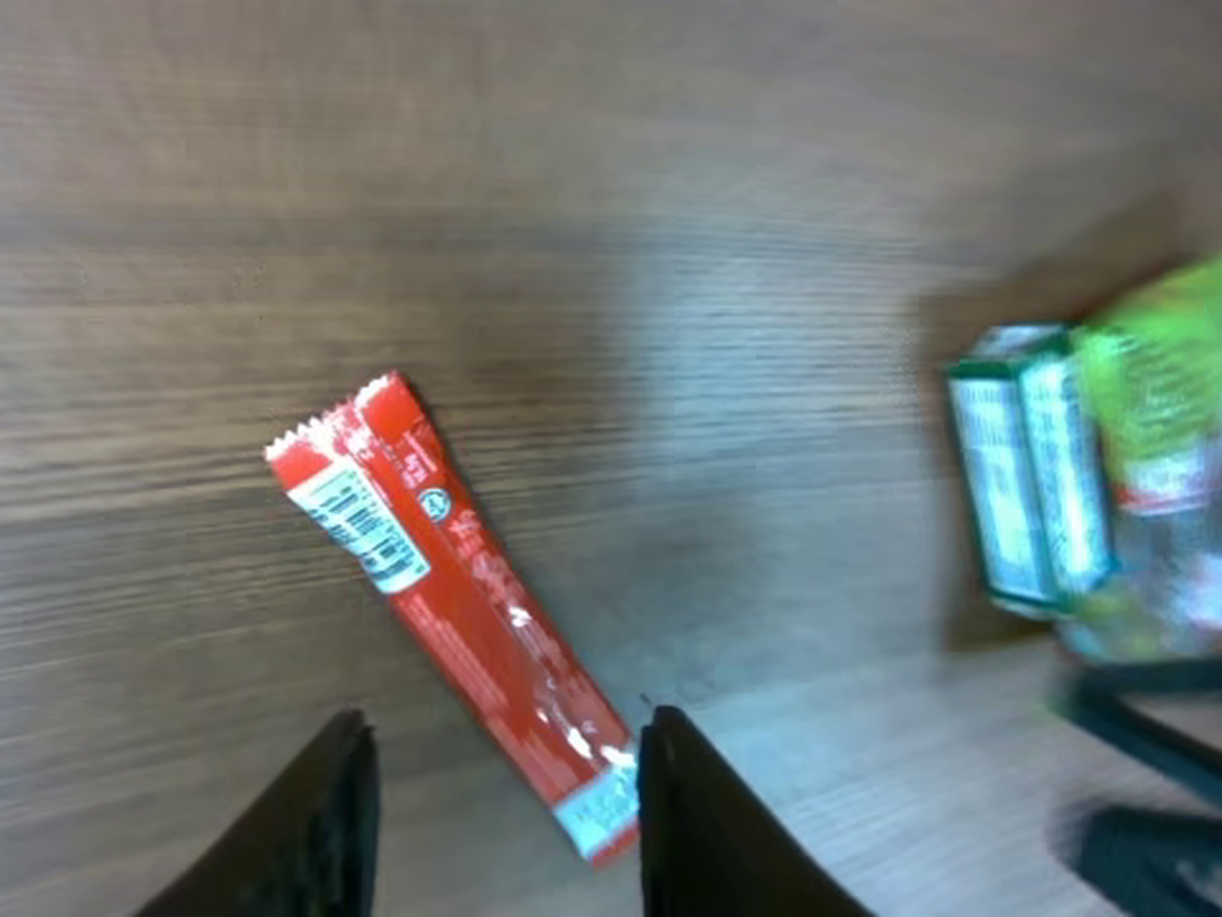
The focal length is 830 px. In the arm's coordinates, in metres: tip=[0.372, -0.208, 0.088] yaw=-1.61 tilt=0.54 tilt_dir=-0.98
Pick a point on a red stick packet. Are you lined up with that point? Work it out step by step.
Red stick packet: at (367, 475)
Spot straight below the gripper: (308, 545)
Error right in the image ~ 0.012 m
Error up in the image ~ 0.016 m
Image right, in the arm's axes = (cos(yaw), sin(yaw)) = (cos(-1.61), sin(-1.61)) = (-0.039, -0.999)
Image up, in the arm's axes = (-sin(yaw), cos(yaw)) = (0.999, -0.039)
Move = error right * image right + error up * image up = 0.012 * (-0.039, -0.999) + 0.016 * (0.999, -0.039) = (0.016, -0.013) m
New position = tip + move = (0.372, -0.208) + (0.016, -0.013) = (0.388, -0.221) m
Length of the move = sqrt(0.016**2 + (-0.013)**2) = 0.021 m
Lined up (within 0.02 m)? 0.021 >= 0.02, so no
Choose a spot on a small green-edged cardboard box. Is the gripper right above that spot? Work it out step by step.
Small green-edged cardboard box: at (1029, 436)
Spot straight below the gripper: (308, 545)
Error right in the image ~ 0.221 m
Error up in the image ~ 0.018 m
Image right, in the arm's axes = (cos(yaw), sin(yaw)) = (cos(-1.61), sin(-1.61)) = (-0.039, -0.999)
Image up, in the arm's axes = (-sin(yaw), cos(yaw)) = (0.999, -0.039)
Move = error right * image right + error up * image up = 0.221 * (-0.039, -0.999) + 0.018 * (0.999, -0.039) = (0.009, -0.221) m
New position = tip + move = (0.372, -0.208) + (0.009, -0.221) = (0.381, -0.429) m
Length of the move = sqrt(0.009**2 + (-0.221)**2) = 0.221 m
Lined up (within 0.02 m)? 0.221 >= 0.02, so no
